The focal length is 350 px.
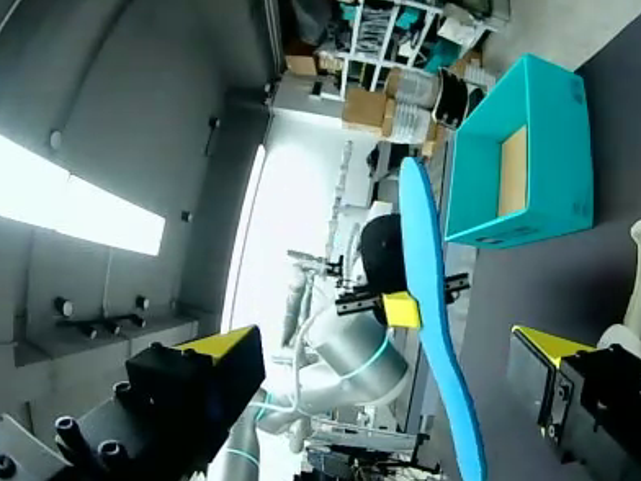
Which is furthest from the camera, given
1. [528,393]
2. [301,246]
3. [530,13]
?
[301,246]

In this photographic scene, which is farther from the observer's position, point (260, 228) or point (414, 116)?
point (260, 228)

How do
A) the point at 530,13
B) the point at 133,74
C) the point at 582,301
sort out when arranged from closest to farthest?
the point at 582,301
the point at 530,13
the point at 133,74

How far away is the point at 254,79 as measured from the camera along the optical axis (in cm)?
485.6

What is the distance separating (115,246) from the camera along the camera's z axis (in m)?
1.898

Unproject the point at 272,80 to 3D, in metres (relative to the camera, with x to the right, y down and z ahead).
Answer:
(-0.859, -2.514, 5.085)

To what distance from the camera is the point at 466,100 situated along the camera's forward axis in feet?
4.977

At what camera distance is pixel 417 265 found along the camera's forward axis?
0.239 metres

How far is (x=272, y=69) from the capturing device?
4912 millimetres

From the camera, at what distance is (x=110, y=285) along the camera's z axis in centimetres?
318.7

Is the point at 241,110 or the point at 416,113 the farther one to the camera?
the point at 241,110

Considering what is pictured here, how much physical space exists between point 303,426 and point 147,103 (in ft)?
10.911

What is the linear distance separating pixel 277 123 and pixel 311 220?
1.652 m

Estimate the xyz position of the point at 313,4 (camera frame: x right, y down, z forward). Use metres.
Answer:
(-0.173, -2.254, 2.765)

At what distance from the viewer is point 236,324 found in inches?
192.20

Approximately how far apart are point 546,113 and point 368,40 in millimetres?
3596

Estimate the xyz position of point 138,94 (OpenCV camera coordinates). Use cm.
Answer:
(-193.3, -139.2, 293.1)

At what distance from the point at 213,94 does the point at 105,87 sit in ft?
7.832

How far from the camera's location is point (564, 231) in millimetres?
474

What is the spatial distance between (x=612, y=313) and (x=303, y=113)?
205.08 inches

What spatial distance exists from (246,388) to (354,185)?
16.047ft

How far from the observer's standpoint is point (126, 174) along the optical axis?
10.474 feet

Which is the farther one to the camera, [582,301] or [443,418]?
[443,418]
